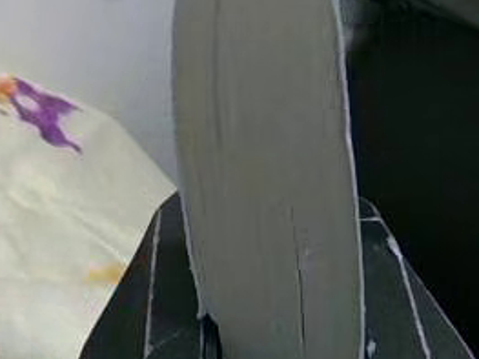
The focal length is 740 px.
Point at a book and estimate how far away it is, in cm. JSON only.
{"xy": [261, 82], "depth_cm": 7.0}
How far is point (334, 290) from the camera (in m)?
0.069
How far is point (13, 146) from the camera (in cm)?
77.6
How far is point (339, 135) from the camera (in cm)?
6.9
